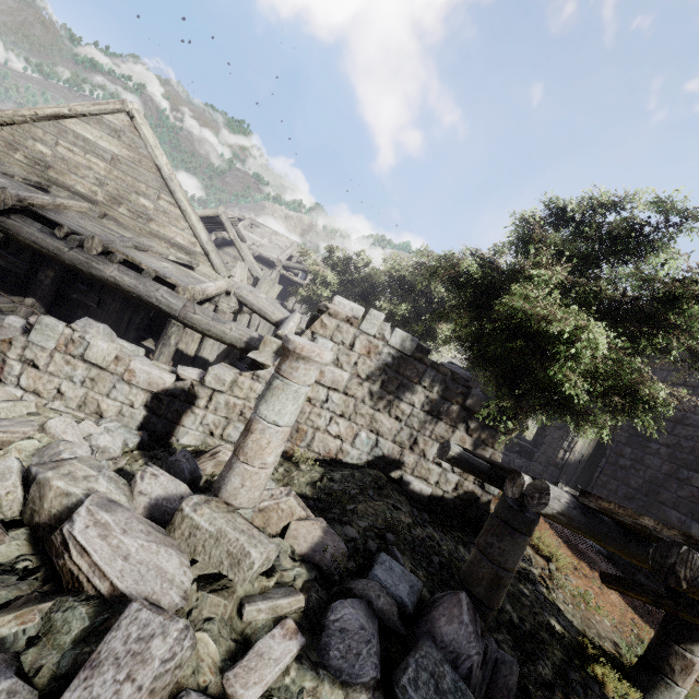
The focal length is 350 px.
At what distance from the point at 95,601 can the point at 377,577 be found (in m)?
2.74

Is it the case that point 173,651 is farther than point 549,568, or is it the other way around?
point 549,568

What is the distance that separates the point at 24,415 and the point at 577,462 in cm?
1710

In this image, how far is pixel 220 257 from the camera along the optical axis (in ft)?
34.0

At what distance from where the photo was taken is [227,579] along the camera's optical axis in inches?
125

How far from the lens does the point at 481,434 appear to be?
23.6 feet

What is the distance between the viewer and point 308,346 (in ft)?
12.6

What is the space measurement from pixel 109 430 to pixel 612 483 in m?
14.8

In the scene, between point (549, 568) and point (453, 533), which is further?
point (549, 568)

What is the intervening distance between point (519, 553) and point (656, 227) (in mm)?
6527

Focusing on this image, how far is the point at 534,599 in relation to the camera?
21.2 feet

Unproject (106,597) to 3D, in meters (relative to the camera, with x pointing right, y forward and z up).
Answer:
(-1.91, 2.75, -1.96)

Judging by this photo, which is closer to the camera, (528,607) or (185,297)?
(528,607)

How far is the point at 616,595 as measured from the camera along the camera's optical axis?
325 inches

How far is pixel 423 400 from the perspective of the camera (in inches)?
275

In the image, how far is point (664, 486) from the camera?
10578 mm

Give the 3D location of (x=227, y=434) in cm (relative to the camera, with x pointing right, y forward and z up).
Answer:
(-223, 639, -155)

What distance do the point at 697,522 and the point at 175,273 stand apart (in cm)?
1548

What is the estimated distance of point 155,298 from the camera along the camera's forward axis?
314 inches

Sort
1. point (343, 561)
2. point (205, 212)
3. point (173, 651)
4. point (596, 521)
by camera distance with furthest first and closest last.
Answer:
point (205, 212), point (343, 561), point (596, 521), point (173, 651)

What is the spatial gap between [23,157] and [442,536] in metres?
14.2

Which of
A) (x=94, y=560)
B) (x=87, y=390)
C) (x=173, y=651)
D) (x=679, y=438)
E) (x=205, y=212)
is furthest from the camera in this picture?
(x=205, y=212)

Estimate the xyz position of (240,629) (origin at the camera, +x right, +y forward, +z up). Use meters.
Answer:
(-0.92, 2.95, -2.37)
